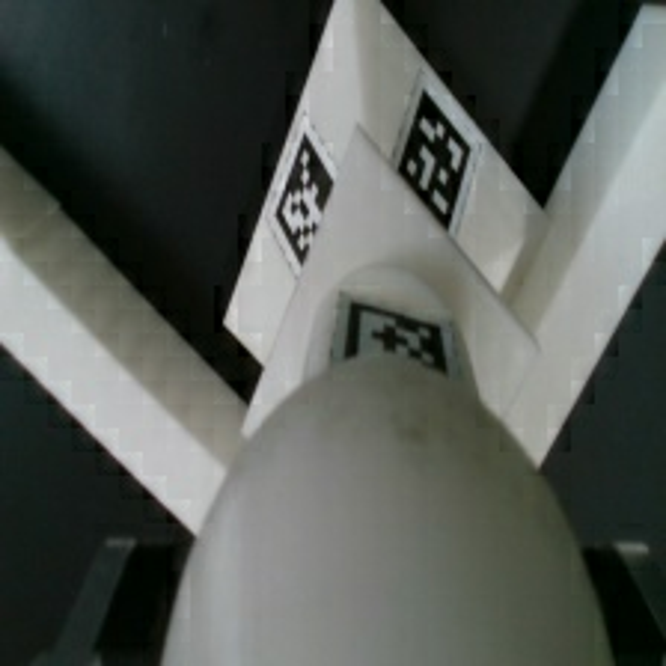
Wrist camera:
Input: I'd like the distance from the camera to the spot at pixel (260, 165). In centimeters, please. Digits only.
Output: 17.5
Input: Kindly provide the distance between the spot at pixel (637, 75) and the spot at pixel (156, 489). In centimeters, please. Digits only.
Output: 17.7
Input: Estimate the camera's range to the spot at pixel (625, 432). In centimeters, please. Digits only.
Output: 19.1
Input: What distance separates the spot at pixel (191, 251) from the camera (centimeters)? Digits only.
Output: 18.3
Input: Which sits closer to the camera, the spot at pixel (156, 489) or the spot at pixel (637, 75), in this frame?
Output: spot at pixel (637, 75)
